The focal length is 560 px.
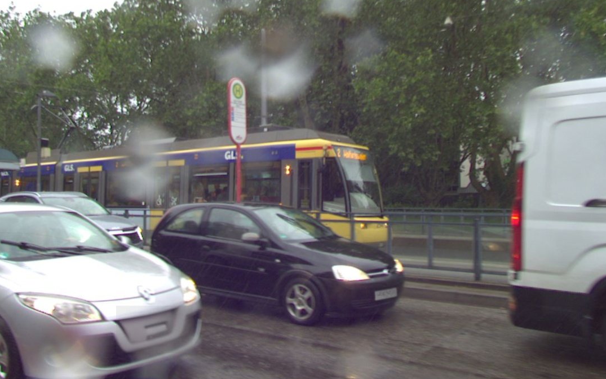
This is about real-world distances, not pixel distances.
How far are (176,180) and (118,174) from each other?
283 cm

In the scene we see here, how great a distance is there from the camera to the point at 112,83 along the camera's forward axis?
122 ft

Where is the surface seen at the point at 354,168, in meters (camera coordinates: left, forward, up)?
(-1.38, 15.42, 0.55)

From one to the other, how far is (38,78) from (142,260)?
45.8m

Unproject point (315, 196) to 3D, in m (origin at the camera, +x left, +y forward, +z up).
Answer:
(-0.34, 15.31, -0.18)

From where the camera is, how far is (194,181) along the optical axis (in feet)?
53.3

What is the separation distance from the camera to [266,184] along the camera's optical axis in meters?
14.8

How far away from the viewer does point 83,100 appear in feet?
147

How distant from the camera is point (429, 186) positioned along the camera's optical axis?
179 feet

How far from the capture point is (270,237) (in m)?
8.17

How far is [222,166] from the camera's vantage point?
51.3 ft

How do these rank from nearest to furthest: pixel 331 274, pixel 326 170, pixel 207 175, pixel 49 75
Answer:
pixel 331 274
pixel 326 170
pixel 207 175
pixel 49 75

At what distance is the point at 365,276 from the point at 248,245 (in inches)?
56.1

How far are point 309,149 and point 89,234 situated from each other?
9.10 m

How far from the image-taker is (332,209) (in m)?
13.9

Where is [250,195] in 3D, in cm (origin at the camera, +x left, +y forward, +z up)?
(166, 1752, -19)

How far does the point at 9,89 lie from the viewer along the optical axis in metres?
47.3

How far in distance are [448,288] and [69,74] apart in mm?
53020

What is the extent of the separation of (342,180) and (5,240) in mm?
9548

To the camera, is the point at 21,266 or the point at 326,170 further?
the point at 326,170

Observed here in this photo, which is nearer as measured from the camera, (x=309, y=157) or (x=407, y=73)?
(x=309, y=157)

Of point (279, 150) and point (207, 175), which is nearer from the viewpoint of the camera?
point (279, 150)

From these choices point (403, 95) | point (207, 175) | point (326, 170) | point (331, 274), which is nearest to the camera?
point (331, 274)
